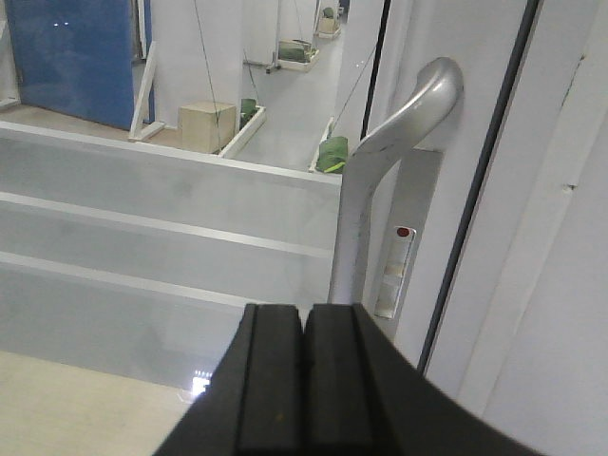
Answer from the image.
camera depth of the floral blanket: not found
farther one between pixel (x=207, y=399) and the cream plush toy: not found
pixel (x=123, y=165) camera range: 367 millimeters
the handle compared to pixel (x=386, y=307), nearer: the handle
